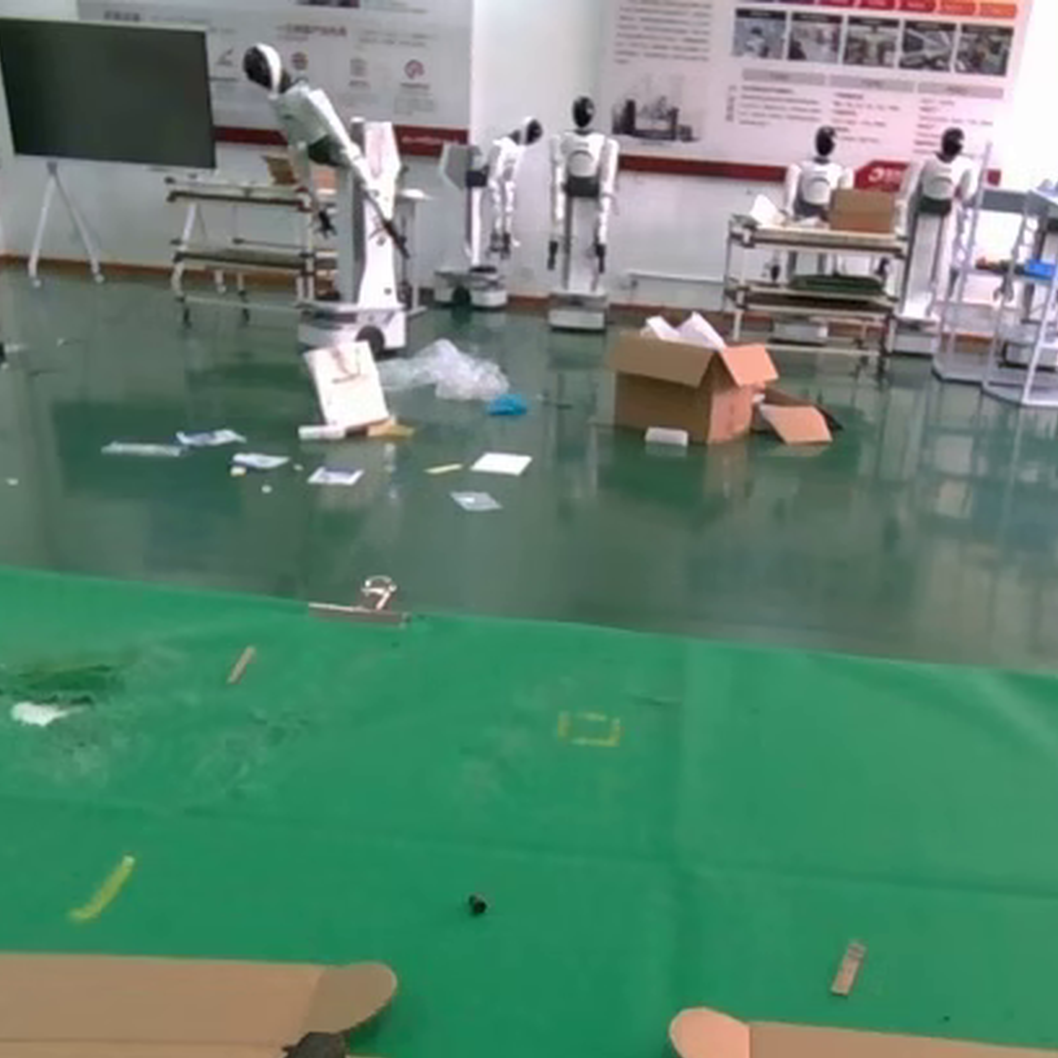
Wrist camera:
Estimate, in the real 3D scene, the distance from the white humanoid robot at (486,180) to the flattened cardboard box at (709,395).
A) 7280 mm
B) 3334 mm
B
